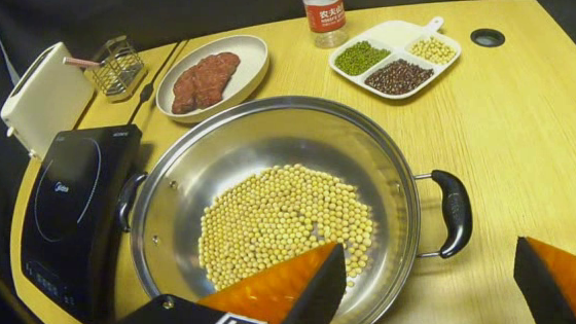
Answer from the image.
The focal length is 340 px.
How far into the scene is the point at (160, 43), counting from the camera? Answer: 70.9 centimeters.
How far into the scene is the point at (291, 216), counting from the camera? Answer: 31.1 centimeters.
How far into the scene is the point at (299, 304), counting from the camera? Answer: 10.3 centimeters.
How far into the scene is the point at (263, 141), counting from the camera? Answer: 35.4 centimeters.
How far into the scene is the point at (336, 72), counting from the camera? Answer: 45.7 centimeters.
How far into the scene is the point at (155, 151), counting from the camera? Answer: 48.6 centimeters.
